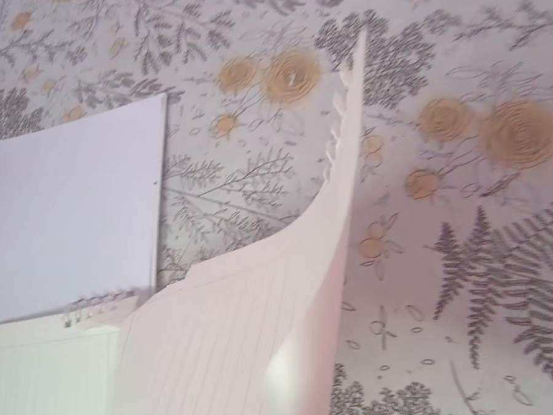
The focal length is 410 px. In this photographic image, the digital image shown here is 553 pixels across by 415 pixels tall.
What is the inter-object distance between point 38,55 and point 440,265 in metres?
0.382

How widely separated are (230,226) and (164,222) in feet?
0.161

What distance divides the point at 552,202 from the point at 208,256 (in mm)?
197

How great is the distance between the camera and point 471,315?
0.198 metres

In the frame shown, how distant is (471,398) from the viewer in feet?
0.601

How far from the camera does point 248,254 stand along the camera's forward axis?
25.5cm

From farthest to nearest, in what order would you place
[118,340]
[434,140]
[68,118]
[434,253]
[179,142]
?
[68,118]
[179,142]
[118,340]
[434,140]
[434,253]

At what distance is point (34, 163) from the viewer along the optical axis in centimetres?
35.3

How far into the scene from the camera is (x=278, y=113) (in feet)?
0.943

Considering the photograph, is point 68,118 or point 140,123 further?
point 68,118

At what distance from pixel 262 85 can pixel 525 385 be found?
0.767 feet

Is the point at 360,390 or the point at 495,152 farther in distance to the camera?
the point at 495,152

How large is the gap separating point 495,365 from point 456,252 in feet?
0.185

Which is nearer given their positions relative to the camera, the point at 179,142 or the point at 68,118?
the point at 179,142

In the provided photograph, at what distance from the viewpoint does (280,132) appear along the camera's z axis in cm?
28.1

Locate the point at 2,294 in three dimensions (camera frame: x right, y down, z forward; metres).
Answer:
(-0.197, 0.061, 0.312)

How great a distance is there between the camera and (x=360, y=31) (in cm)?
28.8

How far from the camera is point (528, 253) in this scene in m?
0.200

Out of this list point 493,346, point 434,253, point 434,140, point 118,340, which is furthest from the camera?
point 118,340

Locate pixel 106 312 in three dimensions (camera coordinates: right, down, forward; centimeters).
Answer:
(-10.9, 6.5, 27.4)

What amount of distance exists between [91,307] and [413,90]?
0.244 m

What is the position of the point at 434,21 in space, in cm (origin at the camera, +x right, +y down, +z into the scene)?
(10.2, -10.8, 27.2)

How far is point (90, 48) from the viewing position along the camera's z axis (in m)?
0.381
